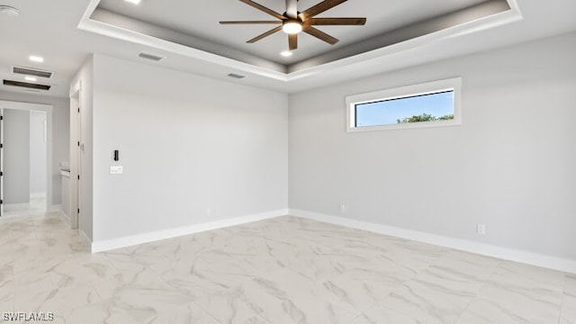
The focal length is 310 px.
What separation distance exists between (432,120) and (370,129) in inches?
41.4

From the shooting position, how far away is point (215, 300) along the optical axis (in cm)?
281

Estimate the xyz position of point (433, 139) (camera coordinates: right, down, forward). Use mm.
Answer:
(2227, -352, 4695)

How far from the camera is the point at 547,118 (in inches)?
147

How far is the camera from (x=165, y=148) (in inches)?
195

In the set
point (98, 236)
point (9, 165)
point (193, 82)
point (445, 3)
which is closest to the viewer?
point (445, 3)

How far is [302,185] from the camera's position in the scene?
6.68 metres

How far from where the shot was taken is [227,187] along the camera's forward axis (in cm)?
581

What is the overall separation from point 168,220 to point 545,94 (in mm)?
5532

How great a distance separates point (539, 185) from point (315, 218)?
375 centimetres

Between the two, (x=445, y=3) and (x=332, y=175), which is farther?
(x=332, y=175)

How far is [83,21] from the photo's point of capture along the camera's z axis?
3.35 meters

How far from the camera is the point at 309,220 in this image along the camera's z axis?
6.38 metres

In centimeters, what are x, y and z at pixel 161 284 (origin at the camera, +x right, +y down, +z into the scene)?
(-130, 126, 314)

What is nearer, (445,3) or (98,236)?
(445,3)

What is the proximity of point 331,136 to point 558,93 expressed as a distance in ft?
11.3

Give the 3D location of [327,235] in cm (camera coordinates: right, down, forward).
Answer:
(66, 124, 518)

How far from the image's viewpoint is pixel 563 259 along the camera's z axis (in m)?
3.59

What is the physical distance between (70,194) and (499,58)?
725 centimetres

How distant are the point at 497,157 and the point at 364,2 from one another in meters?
2.66

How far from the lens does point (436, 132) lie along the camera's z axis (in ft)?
15.3

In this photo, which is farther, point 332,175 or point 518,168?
point 332,175

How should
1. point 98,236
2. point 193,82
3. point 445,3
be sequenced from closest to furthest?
point 445,3, point 98,236, point 193,82
